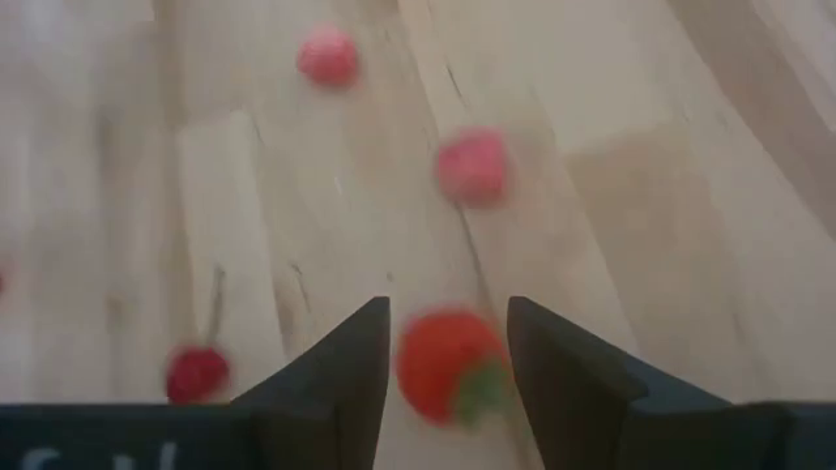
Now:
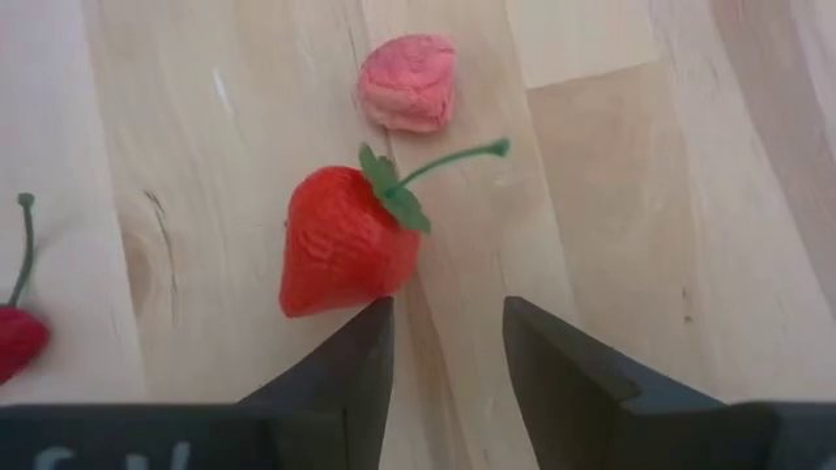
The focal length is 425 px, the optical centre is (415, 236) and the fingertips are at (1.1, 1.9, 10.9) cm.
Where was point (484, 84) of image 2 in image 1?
[529, 159]
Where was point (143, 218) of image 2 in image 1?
[289, 283]
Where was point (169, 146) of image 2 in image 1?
[306, 231]
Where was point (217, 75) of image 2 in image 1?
[337, 180]
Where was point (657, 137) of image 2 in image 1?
[681, 178]
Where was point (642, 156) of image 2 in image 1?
[669, 195]
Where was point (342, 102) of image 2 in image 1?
[425, 186]
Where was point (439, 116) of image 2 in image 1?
[496, 186]
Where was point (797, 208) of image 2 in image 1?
[829, 220]
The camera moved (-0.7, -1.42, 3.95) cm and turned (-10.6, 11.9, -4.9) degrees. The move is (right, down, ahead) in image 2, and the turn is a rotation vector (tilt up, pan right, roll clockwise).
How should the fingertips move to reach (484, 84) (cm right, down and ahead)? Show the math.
Same point in image 1: (529, 159)
Lens distortion: small
With the camera's turn undone = (529, 159) rotated by (10.6, -11.9, 4.9) degrees = (451, 85)
Disparity in x = 451 − 484 = -33 px
Pixels from centre = 451 − 415 = 36 px
Depth = (focal length × move right − pixels from centre × move ahead) ÷ disparity = (425 × (-0.7) − 36 × 3.95) ÷ (-33) = (-297.5 − 142.2) ÷ (-33) = -439.7 ÷ (-33) = 13.3 cm
Right of the camera = (x − centre x) × depth ÷ focal length = (484 − 415) × 13.3 ÷ 425 = 2.2 cm
Down from the camera = (y − centre y) × depth ÷ focal length = (84 − 236) × 13.3 ÷ 425 = -4.8 cm
Offset = (right, down, depth) − fingertips = (2.2, -4.8, 13.3) − (1.1, 1.9, 10.9) = (1.1, -6.7, 2.4) cm
Would closing now pinch that exact spot? no
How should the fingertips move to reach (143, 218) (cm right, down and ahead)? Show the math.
Same point in image 1: (289, 283)
Lens distortion: small
With the camera's turn undone = (289, 283) rotated by (10.6, -11.9, 4.9) degrees = (185, 189)
Disparity in x = 185 − 143 = 42 px
Pixels from centre = 185 − 415 = -230 px
Depth = (focal length × move right − pixels from centre × move ahead) ÷ disparity = (425 × (-0.7) − (-230) × 3.95) ÷ 42 = (-297.5 − (-908.5)) ÷ 42 = 611 ÷ 42 = 14.5 cm
Right of the camera = (x − centre x) × depth ÷ focal length = (143 − 415) × 14.5 ÷ 425 = -9.3 cm
Down from the camera = (y − centre y) × depth ÷ focal length = (218 − 236) × 14.5 ÷ 425 = -0.6 cm
Offset = (right, down, depth) − fingertips = (-9.3, -0.6, 14.5) − (1.1, 1.9, 10.9) = (-10.4, -2.5, 3.6) cm
Would closing now pinch that exact spot? no
